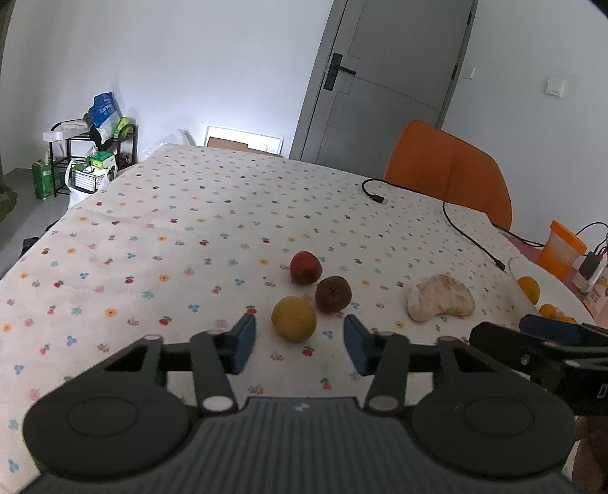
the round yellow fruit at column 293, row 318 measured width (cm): 2.7
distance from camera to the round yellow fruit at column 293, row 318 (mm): 161
